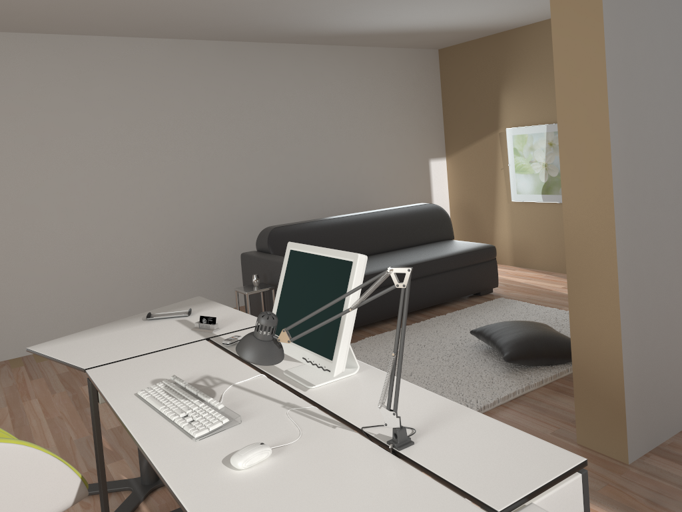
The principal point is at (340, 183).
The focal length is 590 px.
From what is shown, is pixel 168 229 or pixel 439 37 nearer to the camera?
pixel 168 229

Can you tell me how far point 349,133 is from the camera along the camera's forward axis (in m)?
6.58

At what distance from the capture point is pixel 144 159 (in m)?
5.33

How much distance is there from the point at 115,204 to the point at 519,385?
144 inches

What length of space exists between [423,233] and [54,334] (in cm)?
343

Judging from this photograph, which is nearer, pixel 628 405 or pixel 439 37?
pixel 628 405

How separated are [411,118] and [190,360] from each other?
5.24 metres

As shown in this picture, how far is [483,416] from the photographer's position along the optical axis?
1.61m

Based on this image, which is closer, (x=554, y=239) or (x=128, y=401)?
(x=128, y=401)

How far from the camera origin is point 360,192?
666cm

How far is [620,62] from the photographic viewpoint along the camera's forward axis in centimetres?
250

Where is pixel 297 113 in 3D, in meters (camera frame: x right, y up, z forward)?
(-0.46, 0.74, 6.21)

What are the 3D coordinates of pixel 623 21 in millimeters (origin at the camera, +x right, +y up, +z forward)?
(1216, 695, 2520)

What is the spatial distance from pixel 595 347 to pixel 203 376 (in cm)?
171

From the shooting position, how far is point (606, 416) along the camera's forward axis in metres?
2.61

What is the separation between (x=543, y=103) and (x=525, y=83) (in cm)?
32

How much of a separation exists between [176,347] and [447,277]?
126 inches

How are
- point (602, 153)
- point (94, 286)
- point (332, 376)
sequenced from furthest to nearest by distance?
point (94, 286) → point (602, 153) → point (332, 376)

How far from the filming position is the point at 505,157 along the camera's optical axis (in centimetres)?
661

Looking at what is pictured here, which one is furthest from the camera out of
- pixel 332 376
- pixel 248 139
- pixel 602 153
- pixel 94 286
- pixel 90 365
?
pixel 248 139

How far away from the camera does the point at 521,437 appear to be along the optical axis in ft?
4.84

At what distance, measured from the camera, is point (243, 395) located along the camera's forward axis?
1.89 meters

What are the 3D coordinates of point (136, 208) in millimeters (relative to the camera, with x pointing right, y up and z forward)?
(-1846, -224, 5284)
